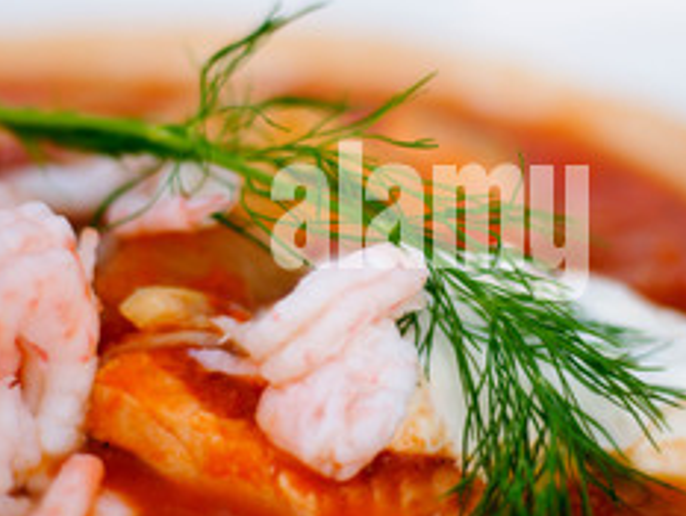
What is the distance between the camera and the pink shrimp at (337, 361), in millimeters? Approx. 292 mm.
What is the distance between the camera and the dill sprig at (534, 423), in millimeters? Approx. 294 mm.
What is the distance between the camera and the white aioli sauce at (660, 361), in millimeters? Approx. 317 mm.
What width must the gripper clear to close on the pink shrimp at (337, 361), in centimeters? Approx. 2.6 cm.
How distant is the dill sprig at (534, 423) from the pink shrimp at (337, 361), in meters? Approx. 0.026 m.
